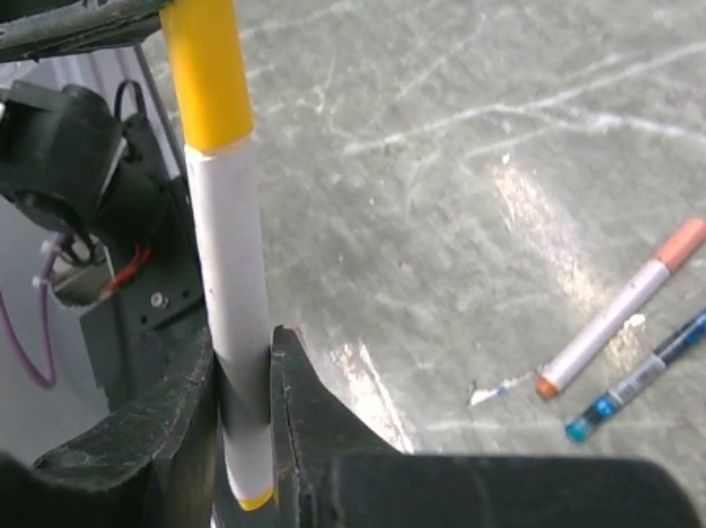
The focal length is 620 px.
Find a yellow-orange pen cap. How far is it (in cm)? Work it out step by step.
Location: (691, 236)
Edges: (663, 263), (705, 222)
Size in the image = √((705 - 663)² + (263 - 222)²) = 59 px
Actual size ≈ 3.0 cm
Distance = focal length · actual size / size in the image = 620 · 3.0 / 59 = 31.5 cm
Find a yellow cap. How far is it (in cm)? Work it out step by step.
Location: (198, 21)
Edges: (168, 56), (239, 43)
Size in the image = √((239 - 168)² + (56 - 43)²) = 72 px
Actual size ≈ 1.2 cm
Distance = focal length · actual size / size in the image = 620 · 1.2 / 72 = 10.3 cm
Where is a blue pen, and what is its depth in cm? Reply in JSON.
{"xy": [596, 414], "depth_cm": 31.8}
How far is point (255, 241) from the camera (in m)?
0.117
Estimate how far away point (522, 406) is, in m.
0.342
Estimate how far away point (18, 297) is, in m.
0.549
